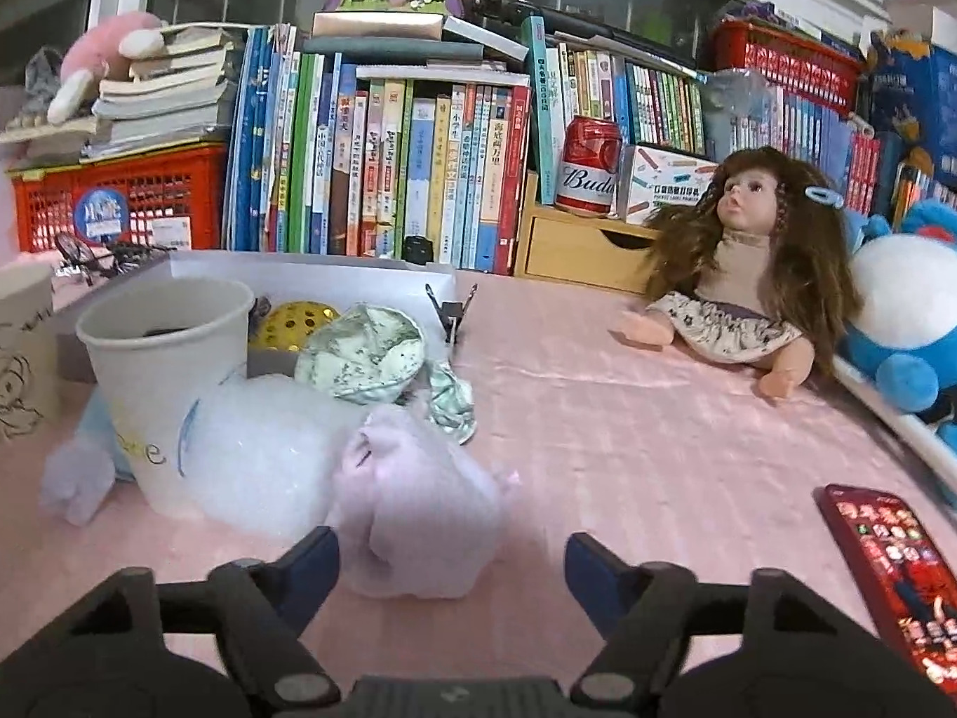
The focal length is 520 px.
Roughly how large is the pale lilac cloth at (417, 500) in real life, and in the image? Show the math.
Actual size ≈ 6.1 cm
Endpoints: (400, 594), (432, 424)
Size in the image = sqrt((432 - 400)^2 + (594 - 424)^2) = 173 px
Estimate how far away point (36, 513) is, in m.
0.185
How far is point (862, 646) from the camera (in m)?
0.052
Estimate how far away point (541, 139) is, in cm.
55.3
